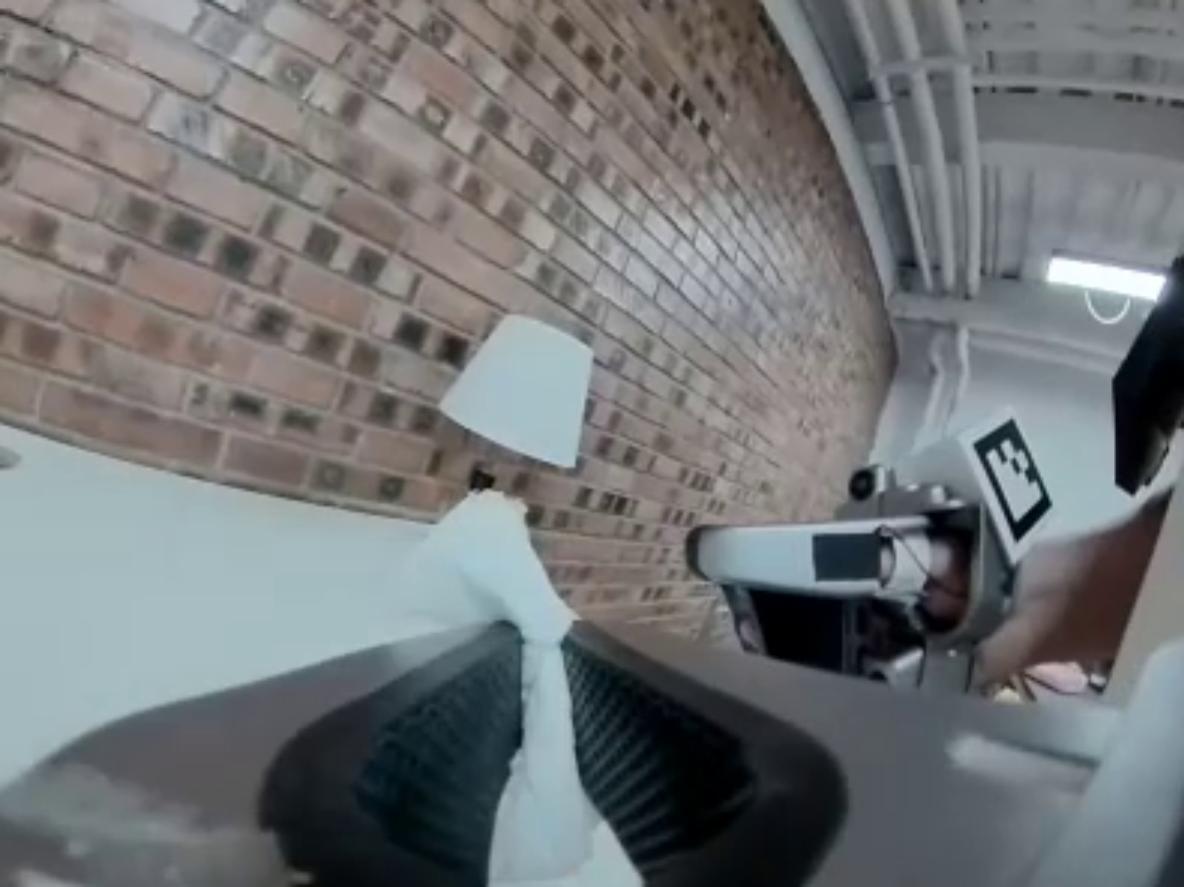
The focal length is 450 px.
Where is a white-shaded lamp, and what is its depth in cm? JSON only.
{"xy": [523, 388], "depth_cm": 59.2}
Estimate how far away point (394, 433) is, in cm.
68.1
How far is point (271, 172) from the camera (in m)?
0.500
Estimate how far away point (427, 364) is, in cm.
69.0
